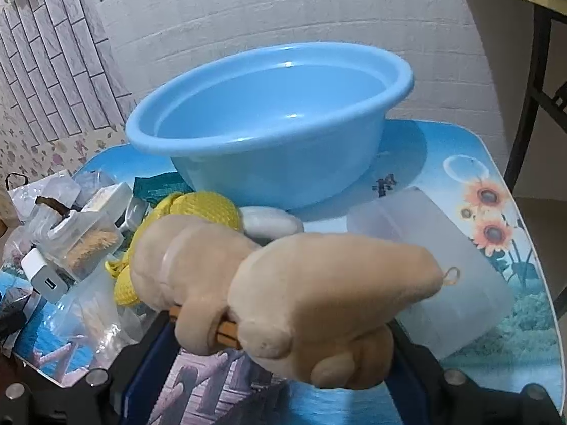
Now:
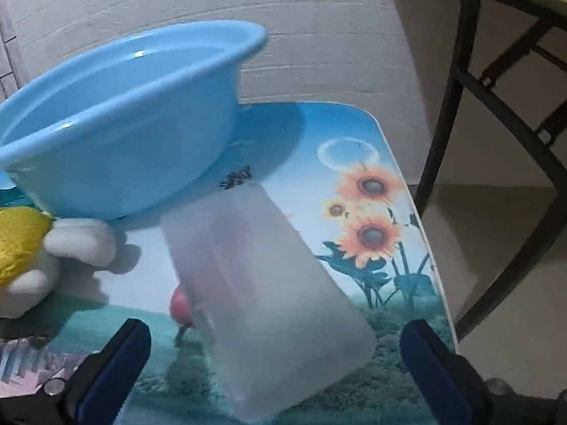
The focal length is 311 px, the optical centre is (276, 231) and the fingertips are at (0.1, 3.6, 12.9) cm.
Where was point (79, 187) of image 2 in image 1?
[260, 182]
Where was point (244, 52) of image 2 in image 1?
[406, 88]
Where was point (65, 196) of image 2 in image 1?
[245, 187]
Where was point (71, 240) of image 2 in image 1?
[269, 223]
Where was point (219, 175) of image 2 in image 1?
[370, 181]
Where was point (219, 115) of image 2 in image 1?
[379, 132]
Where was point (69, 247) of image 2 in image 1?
[270, 230]
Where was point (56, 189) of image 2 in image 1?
[236, 181]
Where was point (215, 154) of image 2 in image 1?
[368, 163]
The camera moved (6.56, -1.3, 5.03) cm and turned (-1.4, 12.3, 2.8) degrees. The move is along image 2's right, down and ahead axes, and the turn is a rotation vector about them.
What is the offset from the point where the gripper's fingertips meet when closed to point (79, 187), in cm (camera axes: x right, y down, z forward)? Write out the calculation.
Match in image 1: (260, 182)
Lens distortion: too large to triangulate
Depth by eye ≈ 15.7 cm
Right of the camera ≈ -11.8 cm
Down from the camera ≈ -2.7 cm
Offset = (right, down, depth) − fingertips = (-11.8, -2.7, 15.7) − (0.1, 3.6, 12.9) = (-11.9, -6.3, 2.8) cm
Between the fingers? no
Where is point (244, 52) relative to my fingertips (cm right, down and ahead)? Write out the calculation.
Match in image 1: (406, 88)
Lens distortion: too large to triangulate
Depth by eye ≈ 14.8 cm
Right of the camera ≈ -1.7 cm
Down from the camera ≈ -9.8 cm
Offset = (right, down, depth) − fingertips = (-1.7, -9.8, 14.8) − (0.1, 3.6, 12.9) = (-1.8, -13.4, 1.9) cm
Between the fingers? no
